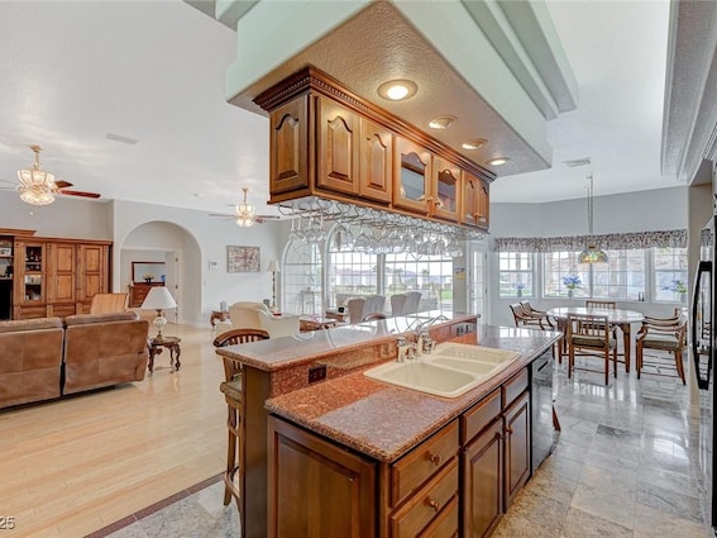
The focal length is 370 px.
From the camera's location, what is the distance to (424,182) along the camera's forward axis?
2421 millimetres

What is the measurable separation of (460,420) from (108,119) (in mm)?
4041

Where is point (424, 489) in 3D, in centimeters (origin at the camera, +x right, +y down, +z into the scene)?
(24, 80, 134)

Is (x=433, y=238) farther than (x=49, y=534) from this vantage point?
Yes

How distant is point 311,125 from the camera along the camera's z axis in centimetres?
165

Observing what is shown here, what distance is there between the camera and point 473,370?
7.69 ft

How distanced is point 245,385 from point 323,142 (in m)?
1.24

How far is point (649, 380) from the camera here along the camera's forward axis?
478cm

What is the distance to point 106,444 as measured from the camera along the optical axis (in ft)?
9.81

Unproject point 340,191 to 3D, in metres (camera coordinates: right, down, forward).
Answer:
(-0.09, -0.38, 1.78)

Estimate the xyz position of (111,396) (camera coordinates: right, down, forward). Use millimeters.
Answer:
(-2826, 1463, 4099)

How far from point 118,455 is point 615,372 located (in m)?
5.61

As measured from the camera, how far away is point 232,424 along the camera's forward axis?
2.18 metres

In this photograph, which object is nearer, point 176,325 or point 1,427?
point 1,427

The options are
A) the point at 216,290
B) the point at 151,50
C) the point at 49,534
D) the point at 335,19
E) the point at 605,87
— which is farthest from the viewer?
the point at 216,290

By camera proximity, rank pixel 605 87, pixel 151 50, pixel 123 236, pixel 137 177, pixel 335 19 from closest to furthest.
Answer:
pixel 335 19
pixel 151 50
pixel 605 87
pixel 137 177
pixel 123 236

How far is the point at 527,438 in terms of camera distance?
237 centimetres

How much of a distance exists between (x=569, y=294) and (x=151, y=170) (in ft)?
25.8

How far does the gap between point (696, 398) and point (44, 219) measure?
10205mm

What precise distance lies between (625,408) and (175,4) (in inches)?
202

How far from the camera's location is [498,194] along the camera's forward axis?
22.7ft

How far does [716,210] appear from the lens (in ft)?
8.74

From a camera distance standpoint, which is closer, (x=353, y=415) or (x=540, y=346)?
(x=353, y=415)
